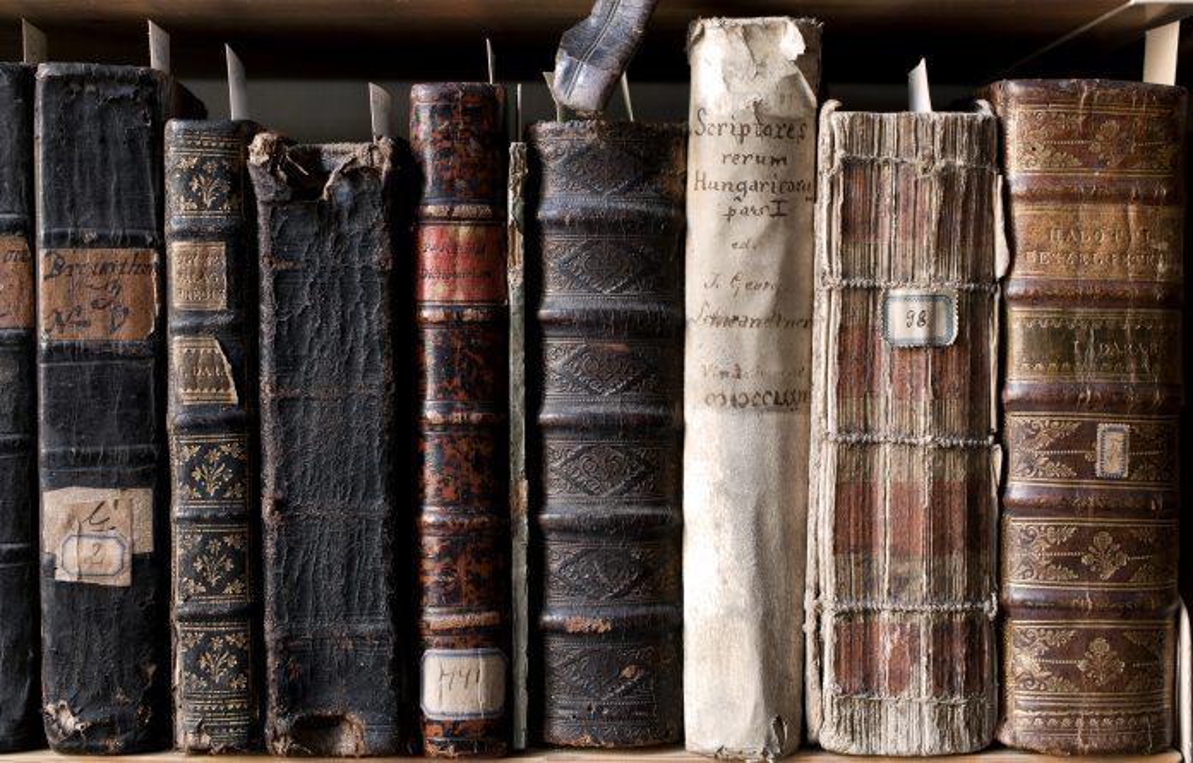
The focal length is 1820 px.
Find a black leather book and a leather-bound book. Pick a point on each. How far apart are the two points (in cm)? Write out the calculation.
Black leather book: at (101, 403), depth ≈ 57.7 cm
Leather-bound book: at (746, 383), depth ≈ 58.1 cm
Offset in the image plane ≈ 20.5 cm
Depth offset = 58.1 − 57.7 = 0.4 cm
Total distance = √(offset in the image plane² + depth offset²) = √(20.5² + 0.4²) = 20.5 cm
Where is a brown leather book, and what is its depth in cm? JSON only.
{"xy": [1089, 410], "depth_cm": 57.7}
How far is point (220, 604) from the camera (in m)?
0.579
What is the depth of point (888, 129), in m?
0.578
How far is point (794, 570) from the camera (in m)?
0.587
